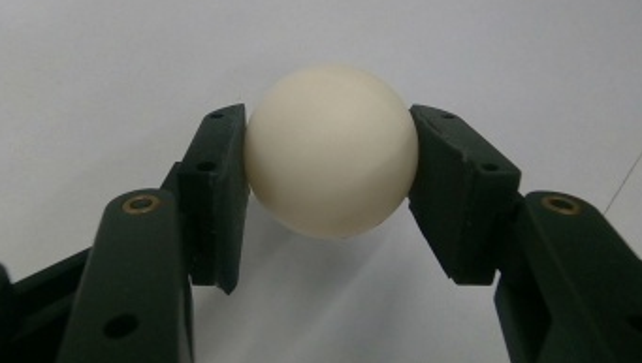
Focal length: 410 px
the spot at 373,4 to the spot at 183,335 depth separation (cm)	11
